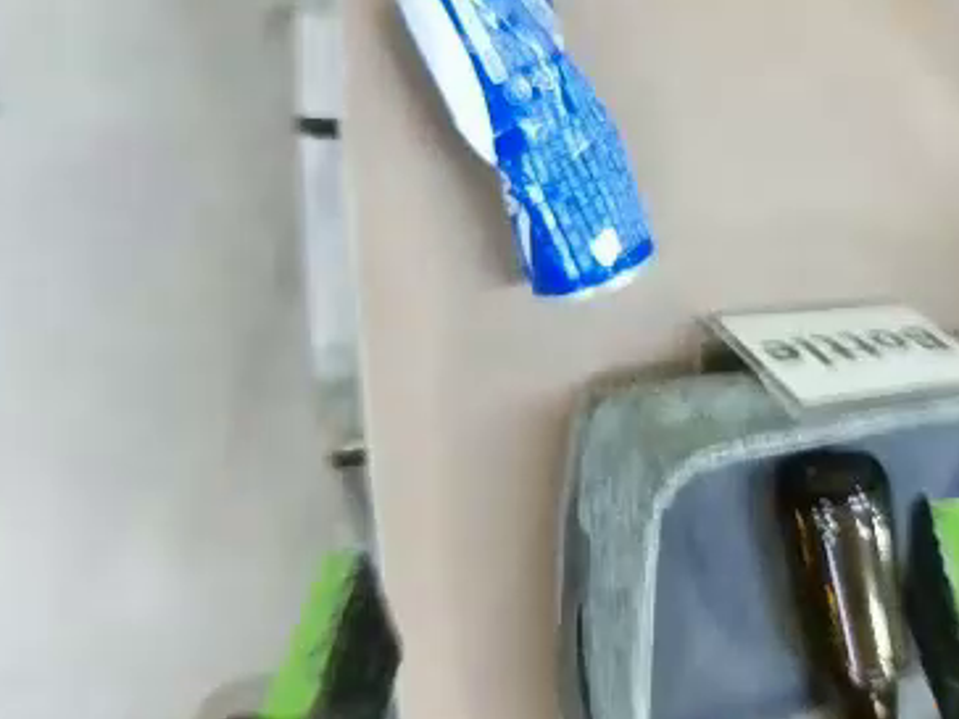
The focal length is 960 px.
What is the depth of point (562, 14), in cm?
38.4
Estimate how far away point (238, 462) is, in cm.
118.4
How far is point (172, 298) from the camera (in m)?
1.125
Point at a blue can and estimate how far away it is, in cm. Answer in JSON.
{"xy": [530, 122], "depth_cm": 33.5}
